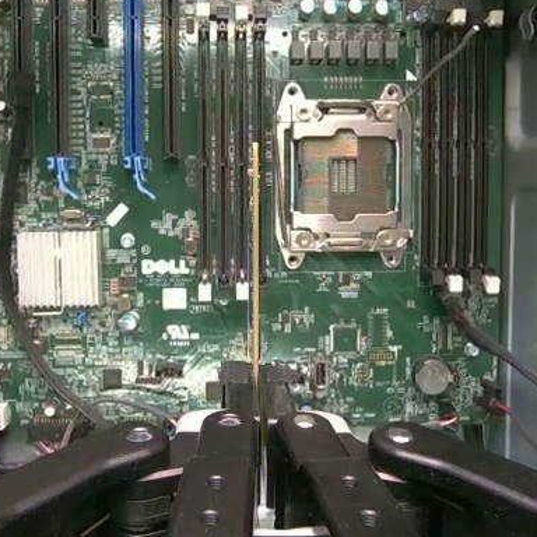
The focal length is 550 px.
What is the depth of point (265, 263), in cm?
31.3
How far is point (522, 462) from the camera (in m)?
0.30
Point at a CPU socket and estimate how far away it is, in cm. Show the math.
Position in the image: (341, 150)
Opposite edges: (341, 99), (343, 251)
Span in the image = √((343 - 341)² + (251 - 99)²) = 152 px
True span ≈ 8.5 cm
Distance from the camera = focal length × true span / span in the image = 550 × 8.5 / 152 = 30.8 cm
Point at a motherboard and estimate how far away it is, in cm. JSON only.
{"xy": [291, 90], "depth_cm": 30.8}
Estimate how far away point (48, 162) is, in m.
0.31
